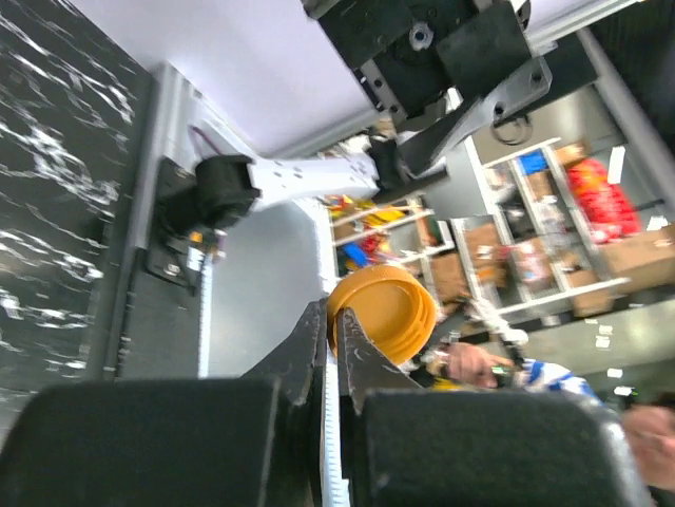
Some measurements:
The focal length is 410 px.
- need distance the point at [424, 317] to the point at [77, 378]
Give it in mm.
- Approx. 407 millimetres
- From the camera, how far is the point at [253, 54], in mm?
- Approx. 738 millimetres
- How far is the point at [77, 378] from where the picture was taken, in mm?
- Approx. 413 millimetres
